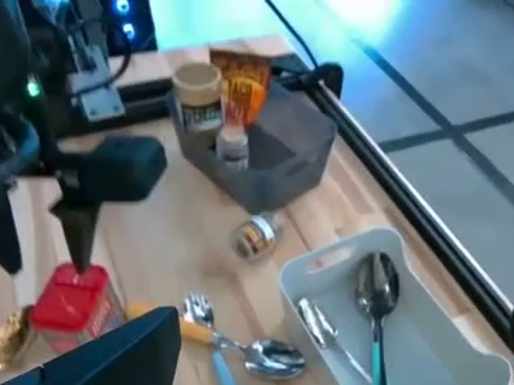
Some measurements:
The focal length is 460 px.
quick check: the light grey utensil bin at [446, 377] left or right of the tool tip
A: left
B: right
B
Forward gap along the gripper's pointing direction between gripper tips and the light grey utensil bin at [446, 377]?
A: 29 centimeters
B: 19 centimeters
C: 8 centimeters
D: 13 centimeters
A
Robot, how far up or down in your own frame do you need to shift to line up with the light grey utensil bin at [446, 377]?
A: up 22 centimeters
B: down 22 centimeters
B
